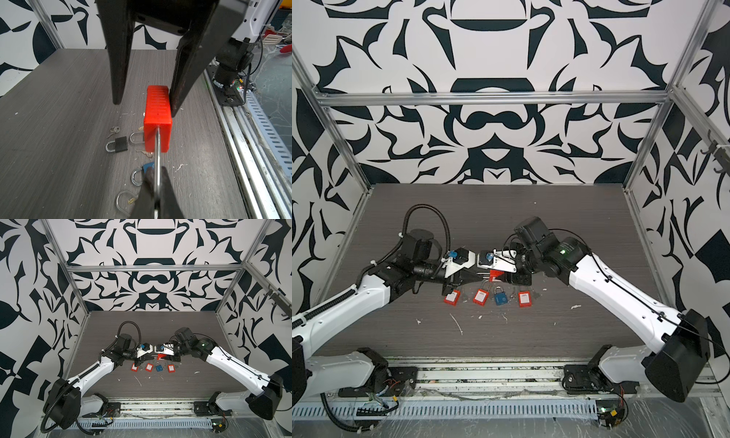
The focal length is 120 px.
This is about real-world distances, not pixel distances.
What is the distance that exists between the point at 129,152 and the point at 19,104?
1.341 feet

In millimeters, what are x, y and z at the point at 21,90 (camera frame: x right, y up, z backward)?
(-449, 67, -478)

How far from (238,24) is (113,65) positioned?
0.078 meters

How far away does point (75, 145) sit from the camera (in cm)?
32.4

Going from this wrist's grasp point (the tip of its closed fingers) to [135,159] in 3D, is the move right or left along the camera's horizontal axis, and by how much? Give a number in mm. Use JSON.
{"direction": "left", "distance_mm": 29}

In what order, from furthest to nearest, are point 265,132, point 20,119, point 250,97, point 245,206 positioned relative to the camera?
1. point 20,119
2. point 250,97
3. point 265,132
4. point 245,206

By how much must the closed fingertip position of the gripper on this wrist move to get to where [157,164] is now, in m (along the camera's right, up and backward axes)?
(0.000, 0.016, 0.020)

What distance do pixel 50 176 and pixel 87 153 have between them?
0.076 m

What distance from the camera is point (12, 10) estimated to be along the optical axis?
505 millimetres

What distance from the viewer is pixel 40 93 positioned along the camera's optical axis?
17.98 inches

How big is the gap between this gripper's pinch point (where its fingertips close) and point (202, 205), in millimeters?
204

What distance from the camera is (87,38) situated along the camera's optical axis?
673mm

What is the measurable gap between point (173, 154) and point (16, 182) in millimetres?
338

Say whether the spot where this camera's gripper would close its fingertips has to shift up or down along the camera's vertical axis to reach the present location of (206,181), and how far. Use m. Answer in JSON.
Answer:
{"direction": "down", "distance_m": 0.091}

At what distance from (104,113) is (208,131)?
0.299 meters

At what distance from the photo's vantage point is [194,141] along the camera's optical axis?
30.2cm

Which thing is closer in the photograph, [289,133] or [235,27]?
[235,27]

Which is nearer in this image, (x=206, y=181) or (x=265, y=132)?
(x=206, y=181)

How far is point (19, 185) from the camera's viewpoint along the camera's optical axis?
0.281 metres

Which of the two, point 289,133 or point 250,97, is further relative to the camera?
point 250,97

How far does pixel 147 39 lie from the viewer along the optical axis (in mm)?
639

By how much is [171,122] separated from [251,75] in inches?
20.63

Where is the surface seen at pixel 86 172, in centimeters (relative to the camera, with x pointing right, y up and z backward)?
(-12.9, -12.7, -28.3)

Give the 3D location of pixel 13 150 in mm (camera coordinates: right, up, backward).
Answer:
(-322, -93, -331)

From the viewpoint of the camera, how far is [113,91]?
0.091 metres

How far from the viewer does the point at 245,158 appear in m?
0.264

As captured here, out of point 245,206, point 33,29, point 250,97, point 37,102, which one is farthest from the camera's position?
point 33,29
